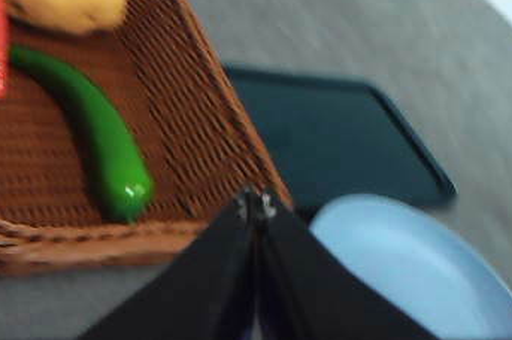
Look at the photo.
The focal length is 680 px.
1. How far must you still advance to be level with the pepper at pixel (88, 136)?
24.9 centimetres
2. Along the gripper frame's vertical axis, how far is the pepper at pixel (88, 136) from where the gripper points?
10.3 centimetres down
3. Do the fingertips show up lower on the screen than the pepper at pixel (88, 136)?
yes
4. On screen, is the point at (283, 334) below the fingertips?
yes
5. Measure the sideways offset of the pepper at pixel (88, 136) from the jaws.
9.9 centimetres to the left
